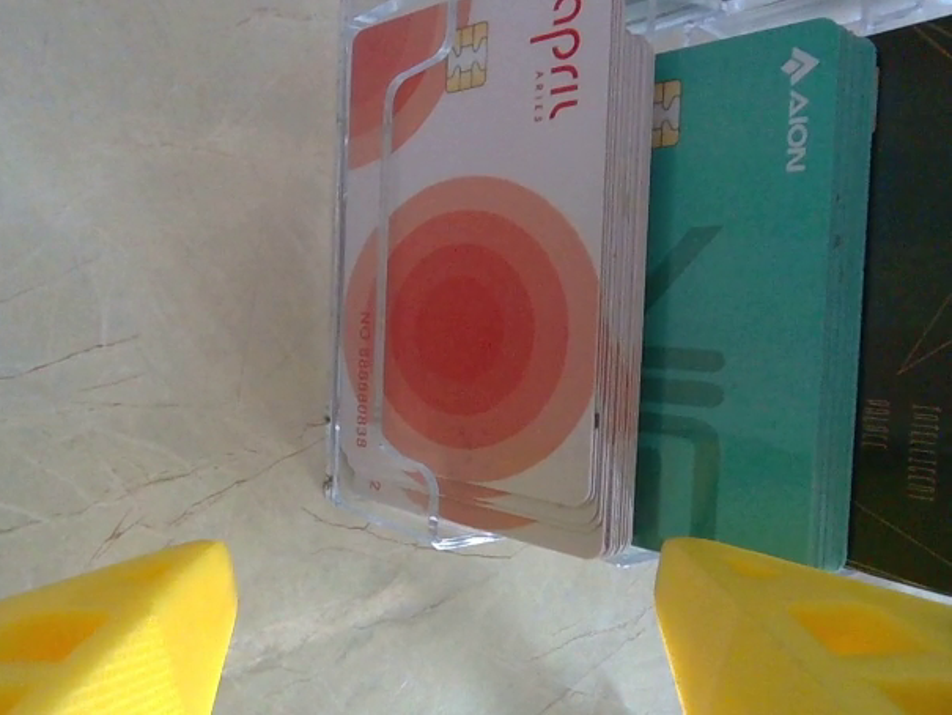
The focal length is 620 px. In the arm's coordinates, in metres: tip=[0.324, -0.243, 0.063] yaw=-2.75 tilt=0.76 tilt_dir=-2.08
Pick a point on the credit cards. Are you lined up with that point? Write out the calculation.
Credit cards: pixel (480, 273)
Where the gripper would land if lowered straight down: (316, 507)
Error right in the picture ~ 0.013 m
Error up in the picture ~ 0.047 m
Picture right, in the arm's axes = (cos(yaw), sin(yaw)) = (cos(-2.75), sin(-2.75)) = (-0.924, -0.382)
Picture up, in the arm's axes = (-sin(yaw), cos(yaw)) = (0.382, -0.924)
Move = error right * picture right + error up * picture up = 0.013 * (-0.924, -0.382) + 0.047 * (0.382, -0.924) = (0.006, -0.048) m
Goal = tip + move = (0.324, -0.243) + (0.006, -0.048) = (0.330, -0.291) m
Distance to move = sqrt(0.006**2 + (-0.048)**2) = 0.048 m
Lined up (within 0.02 m)? 0.048 >= 0.02, so no
